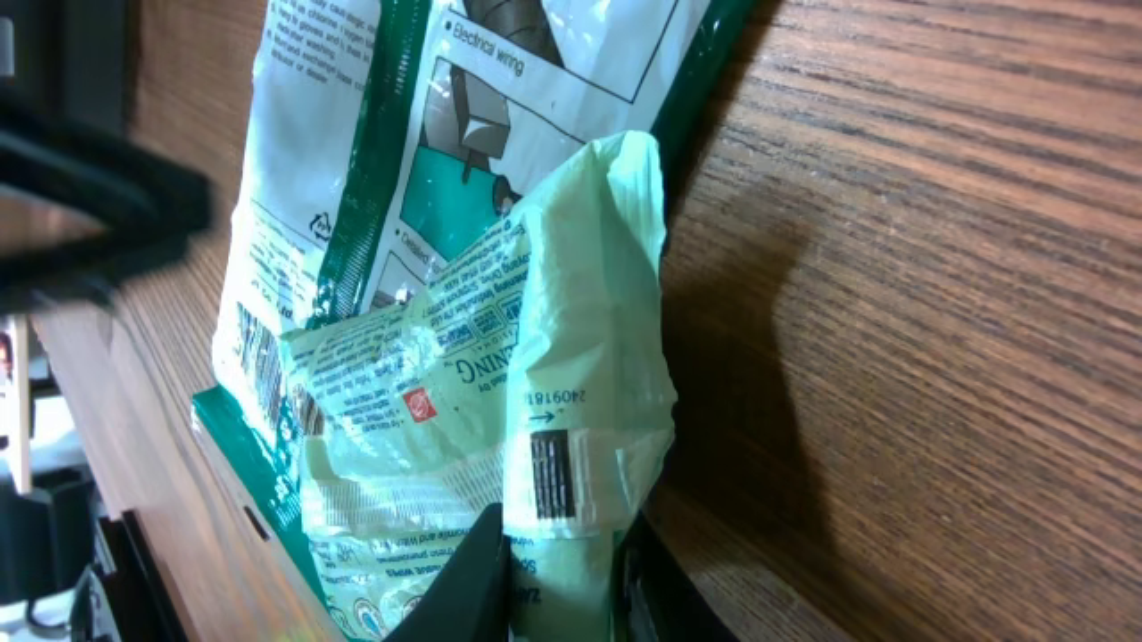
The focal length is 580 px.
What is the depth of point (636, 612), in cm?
6.6
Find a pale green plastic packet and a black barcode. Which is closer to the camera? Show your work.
Pale green plastic packet: at (489, 389), depth: about 9.5 cm
Black barcode: at (548, 443), depth: about 7.4 cm
Comparison: 7.4 < 9.5
Closer: black barcode
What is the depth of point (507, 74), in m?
0.112
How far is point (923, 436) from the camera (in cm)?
7.9
